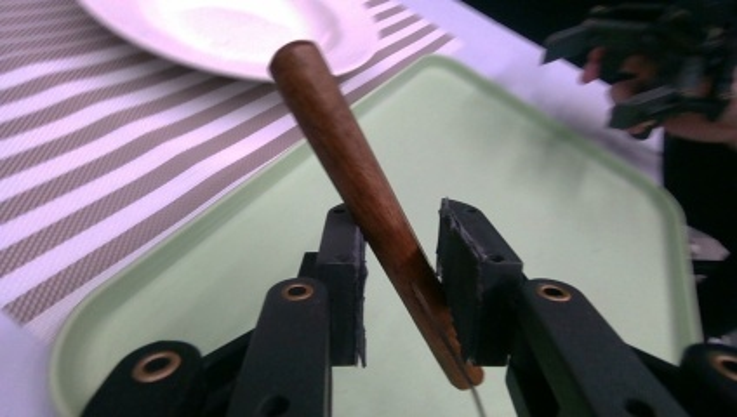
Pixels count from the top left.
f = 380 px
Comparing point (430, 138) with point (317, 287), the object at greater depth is point (430, 138).
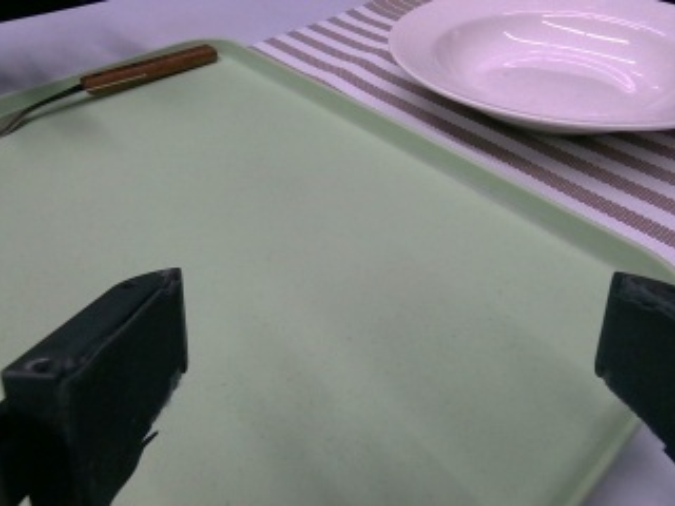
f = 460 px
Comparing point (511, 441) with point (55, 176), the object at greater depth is point (55, 176).
